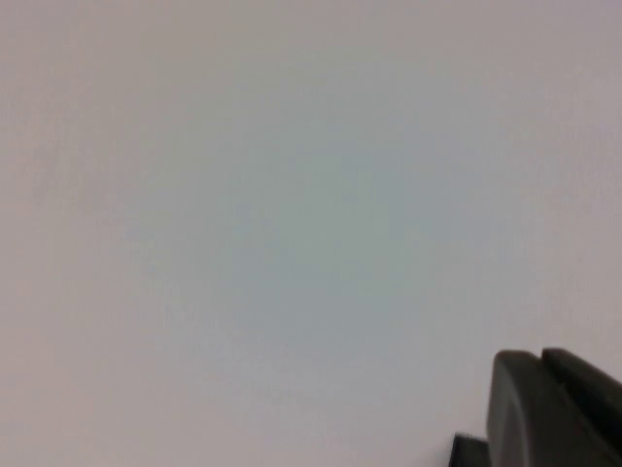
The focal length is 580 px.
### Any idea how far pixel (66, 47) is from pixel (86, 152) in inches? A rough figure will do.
3

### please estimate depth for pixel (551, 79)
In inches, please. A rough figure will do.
14

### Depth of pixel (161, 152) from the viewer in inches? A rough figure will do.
14

